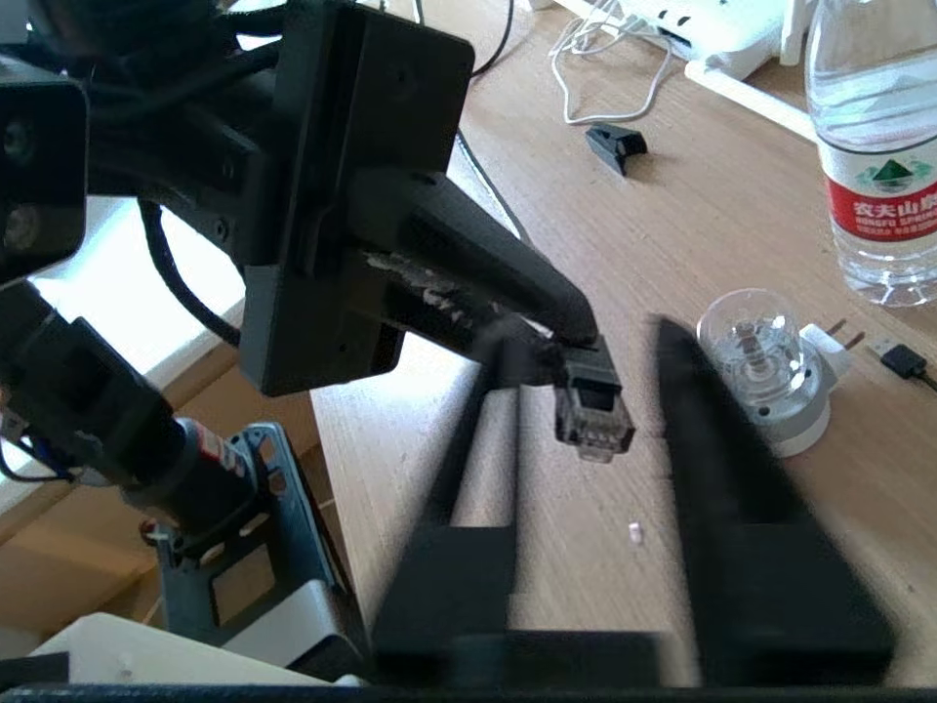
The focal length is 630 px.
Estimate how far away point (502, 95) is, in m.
0.67
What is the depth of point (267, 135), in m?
0.17
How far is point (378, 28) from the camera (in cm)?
16.2
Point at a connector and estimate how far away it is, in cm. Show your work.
Location: (901, 359)
Edge pixels: (873, 341), (921, 373)
Span in pixels = √((921 - 873)² + (373 - 341)²) = 58 px
Physical span ≈ 2.9 cm
Depth = focal length · physical span / span in pixels = 630 · 2.9 / 58 = 31.5 cm
